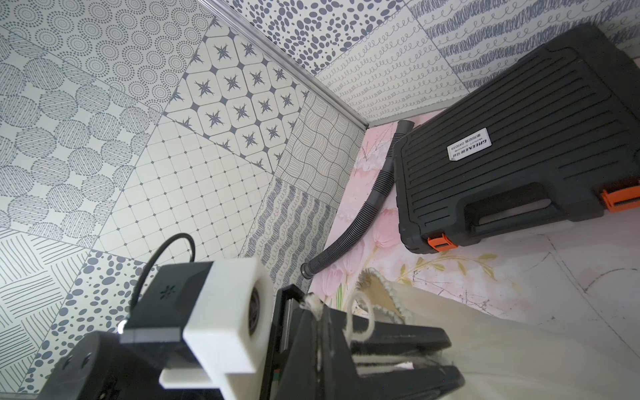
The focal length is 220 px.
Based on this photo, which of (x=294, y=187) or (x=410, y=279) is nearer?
(x=410, y=279)

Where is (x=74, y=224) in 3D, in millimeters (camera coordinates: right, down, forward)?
(-571, 65, 526)

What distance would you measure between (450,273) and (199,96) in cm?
75.0

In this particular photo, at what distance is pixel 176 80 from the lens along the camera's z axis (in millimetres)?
610

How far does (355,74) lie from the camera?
0.685 m

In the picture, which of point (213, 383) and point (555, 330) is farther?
point (555, 330)

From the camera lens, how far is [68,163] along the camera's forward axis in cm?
51.4

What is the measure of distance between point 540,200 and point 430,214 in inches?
6.29

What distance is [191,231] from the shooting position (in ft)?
2.123

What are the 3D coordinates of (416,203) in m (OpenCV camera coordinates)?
(0.210, 0.016, 0.471)

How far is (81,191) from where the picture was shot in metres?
0.527

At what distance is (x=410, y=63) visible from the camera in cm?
56.6

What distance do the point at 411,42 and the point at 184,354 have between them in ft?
2.088

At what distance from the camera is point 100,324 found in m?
0.563

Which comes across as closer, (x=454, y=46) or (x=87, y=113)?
(x=454, y=46)

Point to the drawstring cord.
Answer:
(371,319)

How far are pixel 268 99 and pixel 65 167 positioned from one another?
1.728ft

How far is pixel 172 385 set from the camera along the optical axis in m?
0.090
